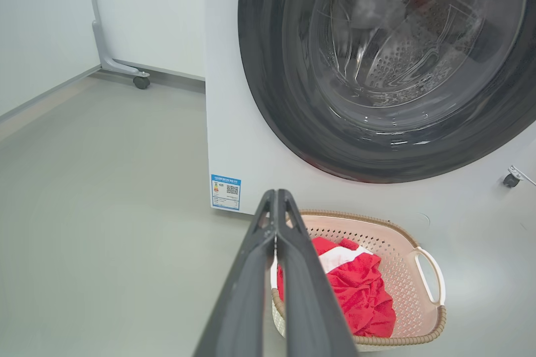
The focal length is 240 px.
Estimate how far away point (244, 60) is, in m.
0.352
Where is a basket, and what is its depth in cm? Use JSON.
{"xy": [378, 234], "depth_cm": 52.2}
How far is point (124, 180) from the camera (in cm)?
64.3
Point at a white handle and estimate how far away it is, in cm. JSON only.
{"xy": [420, 251], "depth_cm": 46.6}
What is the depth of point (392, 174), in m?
0.459
